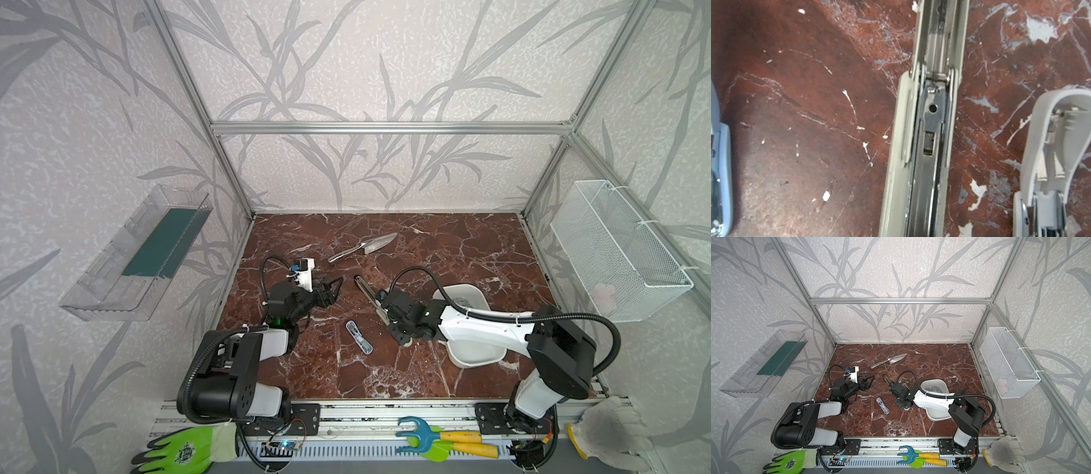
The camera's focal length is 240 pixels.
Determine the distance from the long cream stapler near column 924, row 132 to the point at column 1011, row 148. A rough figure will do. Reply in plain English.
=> roughly 6 cm
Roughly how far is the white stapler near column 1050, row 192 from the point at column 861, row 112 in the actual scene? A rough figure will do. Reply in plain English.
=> Somewhere around 11 cm.
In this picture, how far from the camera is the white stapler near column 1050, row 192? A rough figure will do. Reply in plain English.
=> I'd estimate 13 cm.
